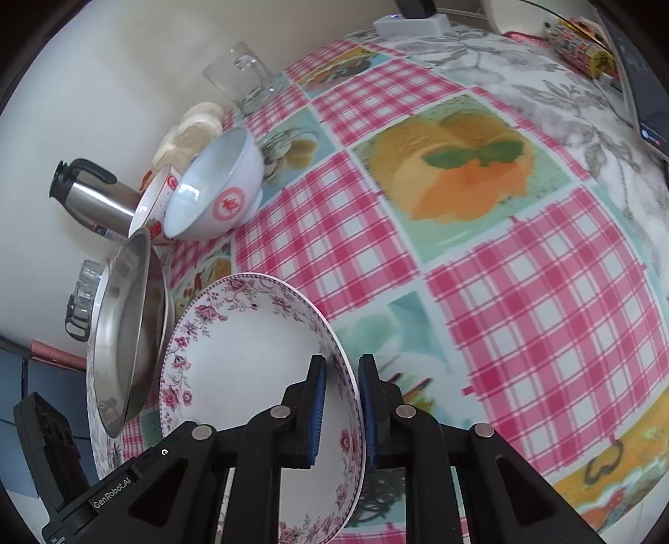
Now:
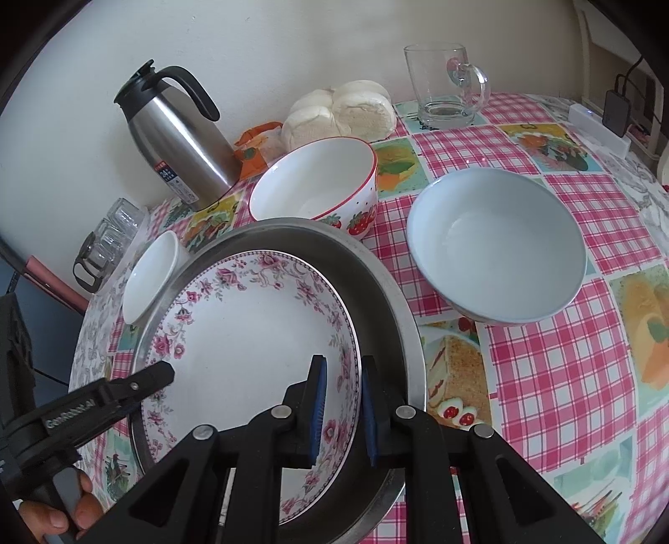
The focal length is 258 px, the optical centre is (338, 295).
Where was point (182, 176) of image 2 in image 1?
[111, 227]
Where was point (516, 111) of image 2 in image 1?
[320, 58]
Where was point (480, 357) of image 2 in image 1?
[229, 263]
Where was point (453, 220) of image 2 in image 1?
[206, 185]
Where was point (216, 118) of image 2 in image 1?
[114, 181]
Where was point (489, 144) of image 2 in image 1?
[278, 104]
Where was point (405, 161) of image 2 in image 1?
hidden
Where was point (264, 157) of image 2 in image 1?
hidden
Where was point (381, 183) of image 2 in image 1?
hidden
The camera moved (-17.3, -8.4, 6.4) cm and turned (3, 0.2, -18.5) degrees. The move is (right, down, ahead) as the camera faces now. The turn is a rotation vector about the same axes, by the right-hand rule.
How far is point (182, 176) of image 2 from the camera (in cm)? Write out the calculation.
Match in image 1: (111, 227)
Lens distortion: too large to triangulate
Depth by eye ≈ 31.1 cm
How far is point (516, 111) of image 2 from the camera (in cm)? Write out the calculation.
Match in image 1: (320, 58)
Lens distortion: too large to triangulate
Depth by eye ≈ 23.9 cm
